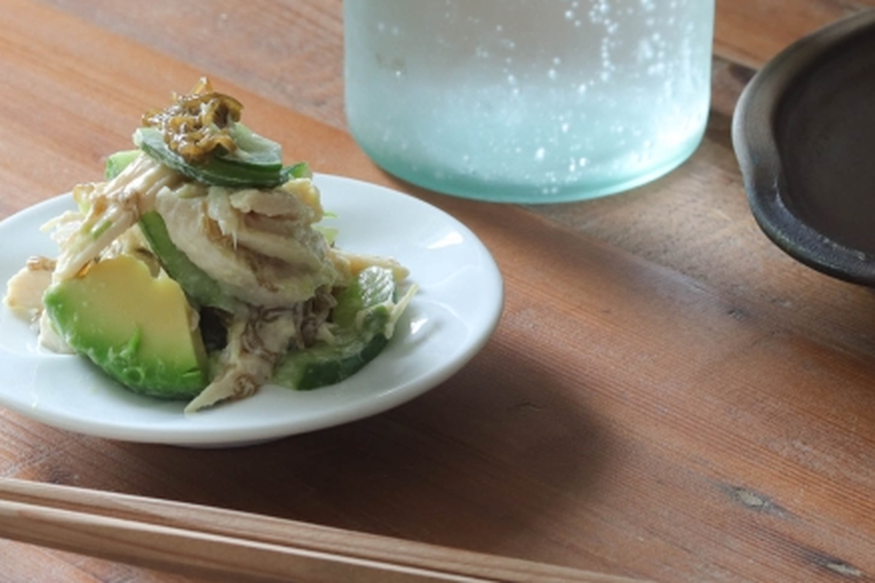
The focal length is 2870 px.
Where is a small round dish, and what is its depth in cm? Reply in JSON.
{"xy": [273, 407], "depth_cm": 52.6}
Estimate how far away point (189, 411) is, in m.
0.527
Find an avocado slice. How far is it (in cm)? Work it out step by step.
Pixel: (133, 327)
Endpoints: (67, 279), (207, 383)
Size in pixels = √((207 − 67)² + (383 − 279)²) = 174 px
True size ≈ 3.2 cm
Distance = focal length × true size ÷ size in pixels = 2870 × 3.2 ÷ 174 = 52.8 cm
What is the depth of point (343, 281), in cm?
55.8
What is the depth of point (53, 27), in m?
0.711
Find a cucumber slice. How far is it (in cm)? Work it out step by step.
Pixel: (227, 167)
Endpoints: (133, 141), (309, 173)
Size in pixels = √((309 − 133)² + (173 − 141)²) = 179 px
True size ≈ 3.4 cm
Distance = focal length × true size ÷ size in pixels = 2870 × 3.4 ÷ 179 = 54.5 cm
